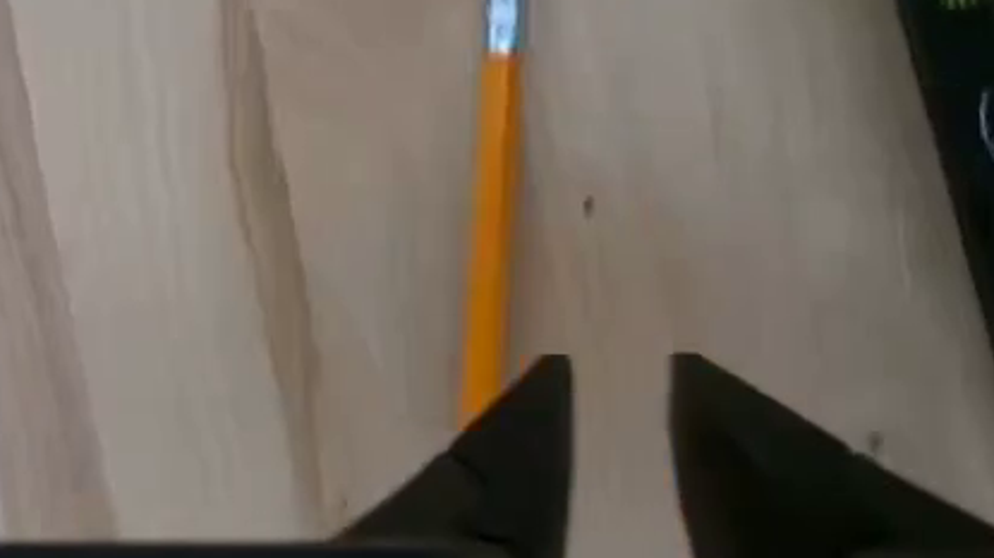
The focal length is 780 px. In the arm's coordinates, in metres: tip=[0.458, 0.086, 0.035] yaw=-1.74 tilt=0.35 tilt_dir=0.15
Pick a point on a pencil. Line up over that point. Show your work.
Pencil: at (499, 128)
Where the gripper would land: (619, 347)
Gap right in the picture ≈ -0.021 m
Gap up in the picture ≈ 0.041 m
Picture right, in the arm's axes = (cos(yaw), sin(yaw)) = (cos(-1.74), sin(-1.74)) = (-0.168, -0.986)
Picture up, in the arm's axes = (-sin(yaw), cos(yaw)) = (0.986, -0.168)
Move = gap right × picture right + gap up × picture up = -0.021 × (-0.168, -0.986) + 0.041 × (0.986, -0.168) = (0.044, 0.014) m
Goal = tip + move = (0.458, 0.086) + (0.044, 0.014) = (0.502, 0.100) m
Distance to move = √(0.044² + 0.014²) = 0.046 m
Lined up before the move (within 0.02 m)? 0.046 ≥ 0.02, so no
